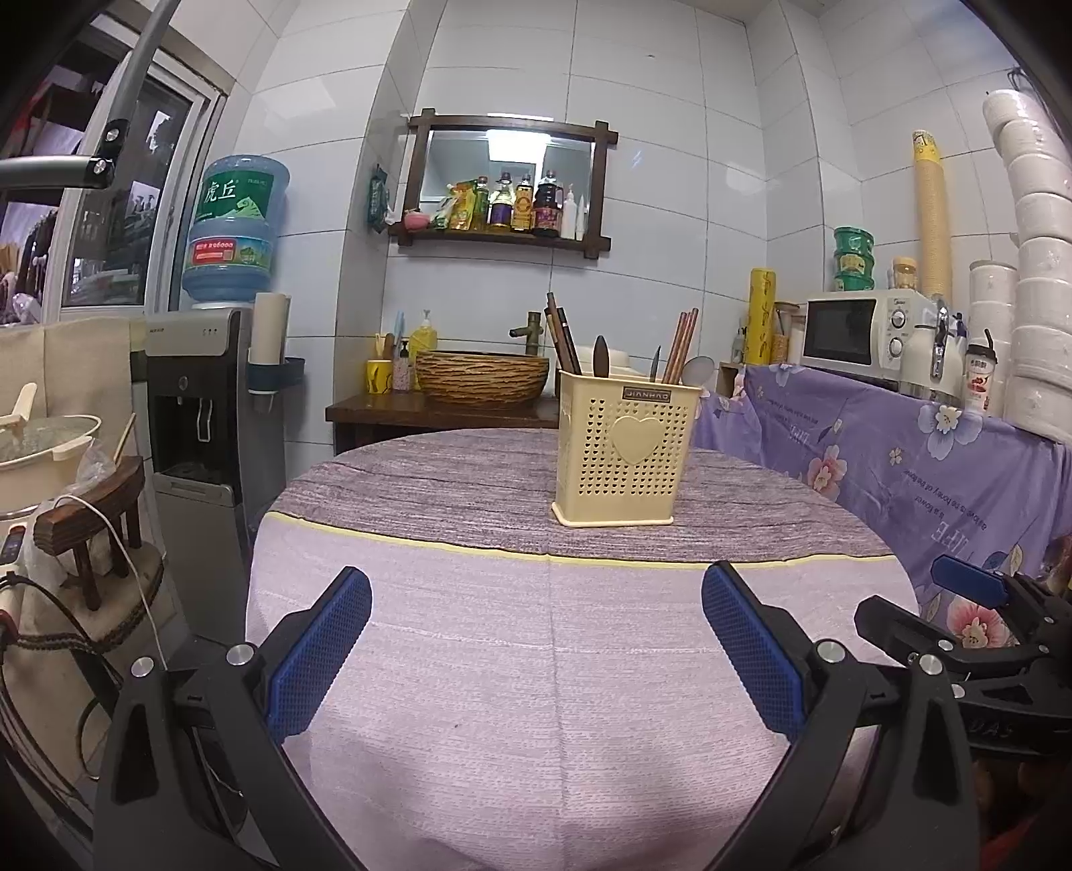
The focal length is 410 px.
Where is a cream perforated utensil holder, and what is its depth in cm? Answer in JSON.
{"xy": [621, 456], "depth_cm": 40.7}
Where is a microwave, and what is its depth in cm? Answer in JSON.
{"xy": [864, 329], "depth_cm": 81.1}
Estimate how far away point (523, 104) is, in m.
1.170
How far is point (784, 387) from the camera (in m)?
1.067
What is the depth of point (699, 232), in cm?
134.7
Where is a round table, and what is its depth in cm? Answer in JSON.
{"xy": [536, 643], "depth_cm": 24.2}
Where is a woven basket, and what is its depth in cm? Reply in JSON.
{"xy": [483, 378], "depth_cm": 101.1}
